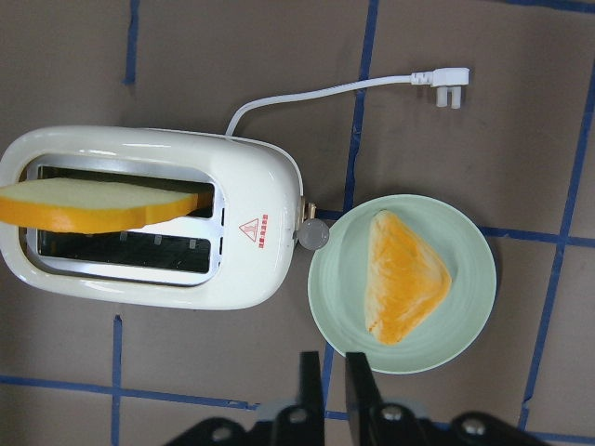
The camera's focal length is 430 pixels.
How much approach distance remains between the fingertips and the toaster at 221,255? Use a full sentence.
For the fingertips to be even with the toaster at 221,255, the arm must advance 16.1 cm.

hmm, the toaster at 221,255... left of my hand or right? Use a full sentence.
The lateral correction needed for the toaster at 221,255 is to the left.

